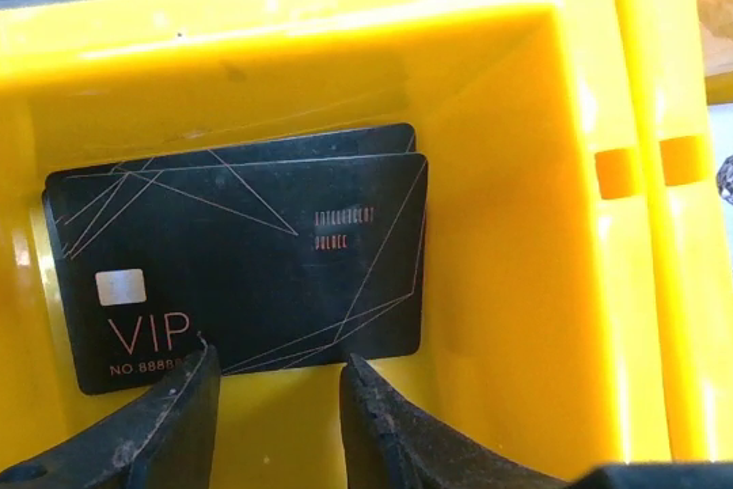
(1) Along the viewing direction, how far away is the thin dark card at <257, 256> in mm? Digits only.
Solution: 144
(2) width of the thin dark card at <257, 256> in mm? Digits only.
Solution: 51
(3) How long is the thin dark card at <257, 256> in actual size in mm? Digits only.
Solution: 90
